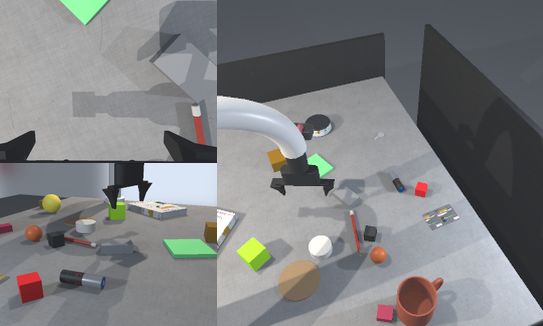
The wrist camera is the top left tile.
What horizontal-and-vertical displacement aligns the gripper with the block at pixel (x=186, y=67)? Use mm. Answer: right 92 millimeters and up 50 millimeters
How far does the hand need to go straight ahead to be even with the block at pixel (x=186, y=67)? Use mm. Answer: about 56 millimeters
Lateral offset, tool tip to the pencil? Use mm. Answer: right 118 millimeters
What's the approach distance from the fingertips to the pencil? Use mm. Answer: about 69 millimeters
